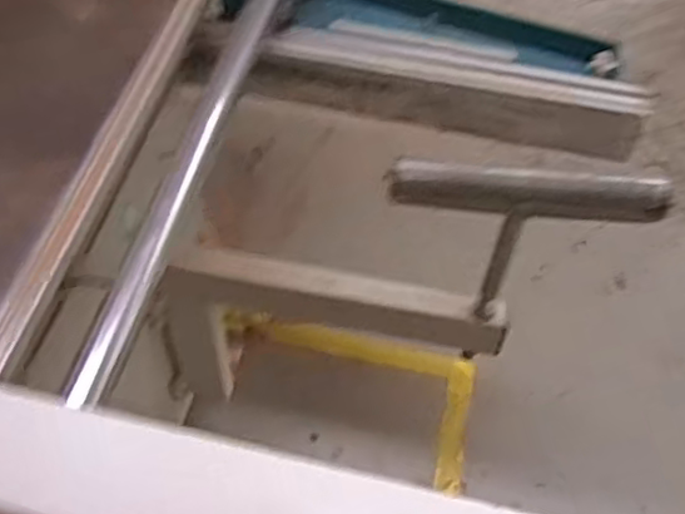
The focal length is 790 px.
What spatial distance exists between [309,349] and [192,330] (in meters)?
0.237

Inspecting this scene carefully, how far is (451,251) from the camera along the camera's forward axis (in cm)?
185.5

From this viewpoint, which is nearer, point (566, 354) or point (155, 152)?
point (155, 152)

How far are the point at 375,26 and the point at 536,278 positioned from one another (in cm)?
72.2

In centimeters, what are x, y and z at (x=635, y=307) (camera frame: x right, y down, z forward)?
(60.1, 10.4, 164.9)

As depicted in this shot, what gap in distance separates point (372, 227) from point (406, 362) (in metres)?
0.443

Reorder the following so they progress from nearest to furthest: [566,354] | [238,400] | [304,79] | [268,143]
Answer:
1. [304,79]
2. [238,400]
3. [566,354]
4. [268,143]

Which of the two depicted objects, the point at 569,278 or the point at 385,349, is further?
the point at 569,278

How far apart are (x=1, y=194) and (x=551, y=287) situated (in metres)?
1.145

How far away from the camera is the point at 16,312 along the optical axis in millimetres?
685

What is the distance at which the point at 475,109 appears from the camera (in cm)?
103.4

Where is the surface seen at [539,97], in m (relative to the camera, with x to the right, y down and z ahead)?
(0.245, -0.199, 0.998)

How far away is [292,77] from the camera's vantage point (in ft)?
3.487

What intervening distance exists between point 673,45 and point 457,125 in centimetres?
128.2

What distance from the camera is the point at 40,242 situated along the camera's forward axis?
28.44 inches

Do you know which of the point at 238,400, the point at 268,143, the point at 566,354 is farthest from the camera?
the point at 268,143

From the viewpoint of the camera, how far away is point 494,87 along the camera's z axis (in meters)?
1.011

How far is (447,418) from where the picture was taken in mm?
1480

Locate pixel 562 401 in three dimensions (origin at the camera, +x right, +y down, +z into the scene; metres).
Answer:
(0.421, 0.277, 1.532)

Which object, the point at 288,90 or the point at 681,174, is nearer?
the point at 288,90

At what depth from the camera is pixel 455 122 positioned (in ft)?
3.458

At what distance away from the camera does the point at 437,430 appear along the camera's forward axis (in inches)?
58.04

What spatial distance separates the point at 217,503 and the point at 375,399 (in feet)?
3.083
